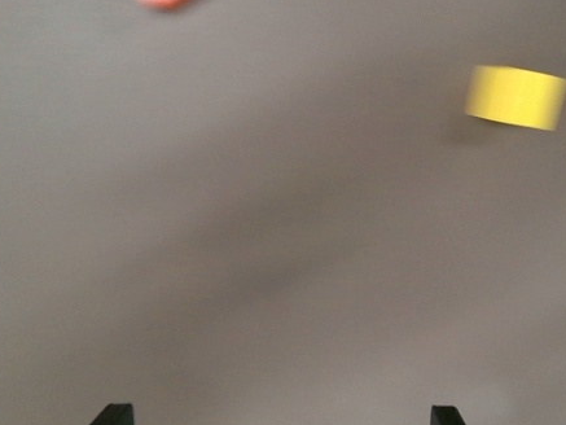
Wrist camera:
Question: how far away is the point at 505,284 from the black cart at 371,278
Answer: not in view

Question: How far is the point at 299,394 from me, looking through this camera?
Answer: 21.9 in

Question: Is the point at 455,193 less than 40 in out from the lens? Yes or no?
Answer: yes

